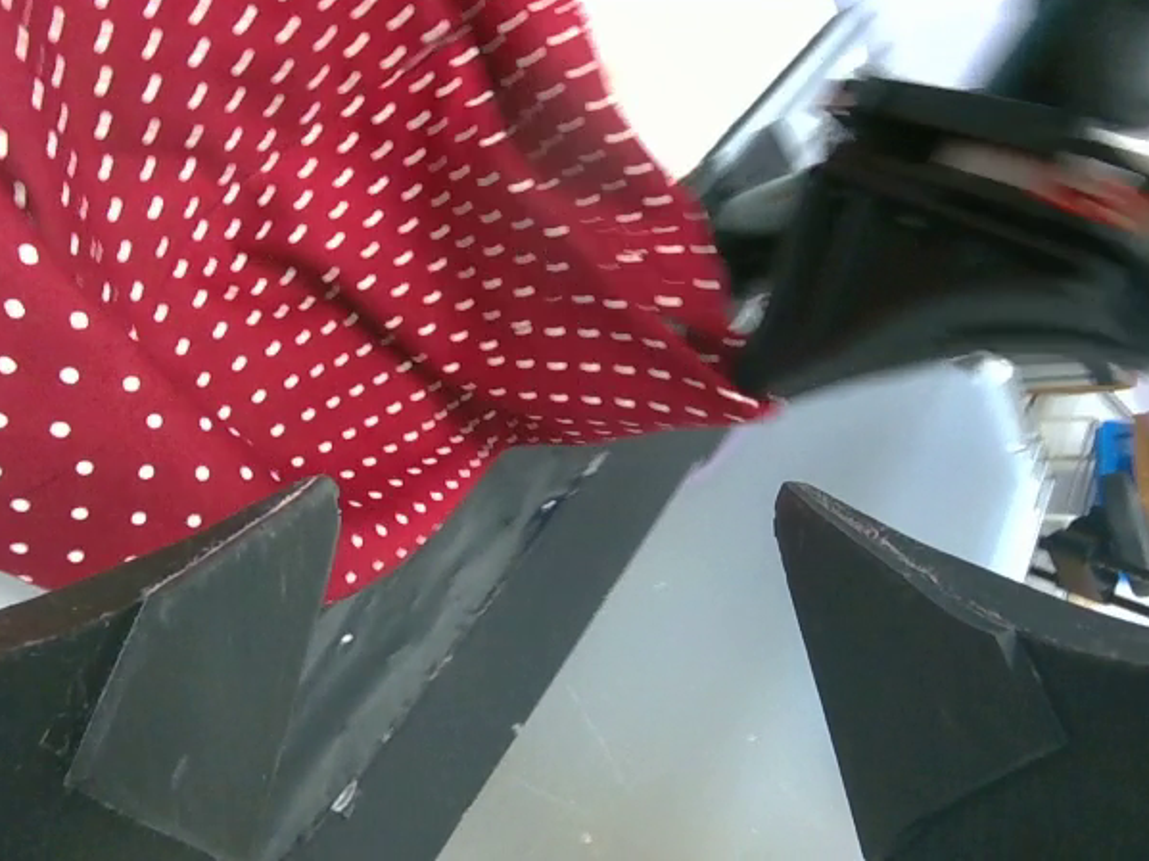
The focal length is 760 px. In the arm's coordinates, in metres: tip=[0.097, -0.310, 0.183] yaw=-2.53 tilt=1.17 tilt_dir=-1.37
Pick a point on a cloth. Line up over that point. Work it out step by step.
Cloth: pixel (319, 209)
Spot straight below the gripper: (245, 498)
Offset right in the picture ≈ 0.006 m
Offset up in the picture ≈ 0.099 m
Picture right, in the arm's axes = (cos(yaw), sin(yaw)) = (cos(-2.53), sin(-2.53)) = (-0.819, -0.574)
Picture up, in the arm's axes = (-sin(yaw), cos(yaw)) = (0.574, -0.819)
Move = offset right · picture right + offset up · picture up = 0.006 · (-0.819, -0.574) + 0.099 · (0.574, -0.819) = (0.052, -0.085) m
Goal = tip + move = (0.097, -0.310) + (0.052, -0.085) = (0.149, -0.395) m
Distance to move = √(0.052² + (-0.085)²) = 0.100 m
Lined up before moving (within 0.02 m)? 0.100 ≥ 0.02, so no
